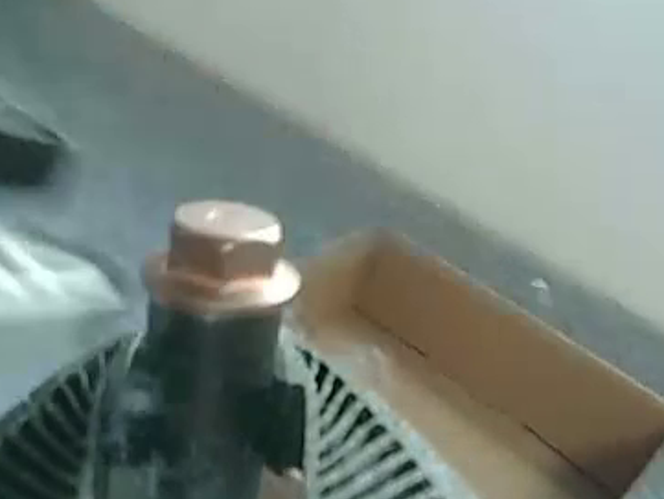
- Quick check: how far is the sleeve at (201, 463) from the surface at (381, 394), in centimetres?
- 27.3 cm
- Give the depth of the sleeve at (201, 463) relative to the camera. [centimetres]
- 11.2 cm
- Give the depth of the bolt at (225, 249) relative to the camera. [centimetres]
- 10.2 cm
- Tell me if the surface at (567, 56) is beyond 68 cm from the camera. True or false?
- False
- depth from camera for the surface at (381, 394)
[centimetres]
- 38.0 cm
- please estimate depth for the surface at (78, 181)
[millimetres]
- 462 mm
